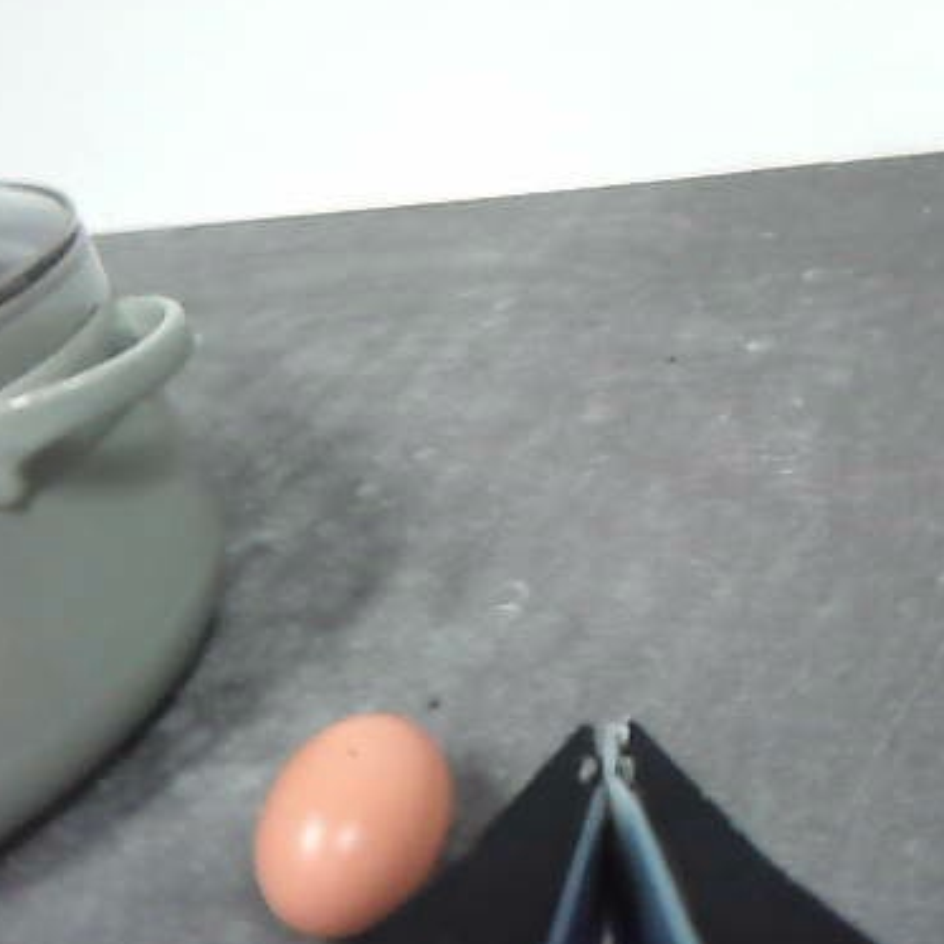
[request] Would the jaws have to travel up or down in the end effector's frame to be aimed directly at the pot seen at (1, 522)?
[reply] down
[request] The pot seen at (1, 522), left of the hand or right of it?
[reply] left
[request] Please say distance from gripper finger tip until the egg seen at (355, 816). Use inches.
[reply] 5.8
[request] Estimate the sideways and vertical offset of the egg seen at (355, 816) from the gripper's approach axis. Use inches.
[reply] 2.3 to the left, 3.3 down
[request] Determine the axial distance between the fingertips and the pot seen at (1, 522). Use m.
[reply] 0.145
